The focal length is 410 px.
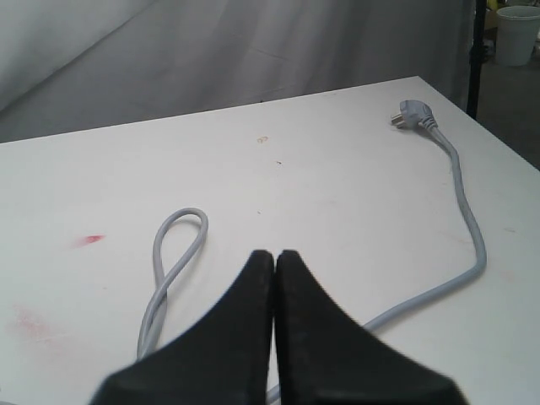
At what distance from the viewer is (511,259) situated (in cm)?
34.0

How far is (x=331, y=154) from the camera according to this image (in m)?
0.51

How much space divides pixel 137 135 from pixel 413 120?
0.39 metres

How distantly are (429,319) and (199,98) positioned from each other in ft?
2.50

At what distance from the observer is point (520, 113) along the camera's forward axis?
2.10m

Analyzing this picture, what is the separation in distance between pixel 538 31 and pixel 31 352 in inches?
117.03

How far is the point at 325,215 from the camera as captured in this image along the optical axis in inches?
16.31

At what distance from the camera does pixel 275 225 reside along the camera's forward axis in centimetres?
41.1

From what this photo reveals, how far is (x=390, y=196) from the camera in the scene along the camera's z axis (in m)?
0.43

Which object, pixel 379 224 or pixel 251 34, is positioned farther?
pixel 251 34

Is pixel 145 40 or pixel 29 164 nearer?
pixel 29 164

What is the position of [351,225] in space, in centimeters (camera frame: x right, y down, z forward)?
(7.8, 3.9, 39.8)

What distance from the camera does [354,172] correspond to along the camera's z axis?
0.47 metres

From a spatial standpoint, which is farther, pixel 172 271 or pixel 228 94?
pixel 228 94

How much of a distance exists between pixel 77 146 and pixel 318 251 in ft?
1.38

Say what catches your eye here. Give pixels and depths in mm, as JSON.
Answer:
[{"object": "white cup-like container", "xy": [516, 35], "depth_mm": 2487}, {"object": "black upright pole", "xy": [478, 51], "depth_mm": 927}]

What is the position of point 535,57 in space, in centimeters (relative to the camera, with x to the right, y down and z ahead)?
(166.5, -79.6, 262.6)

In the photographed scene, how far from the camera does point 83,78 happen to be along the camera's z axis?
34.69 inches
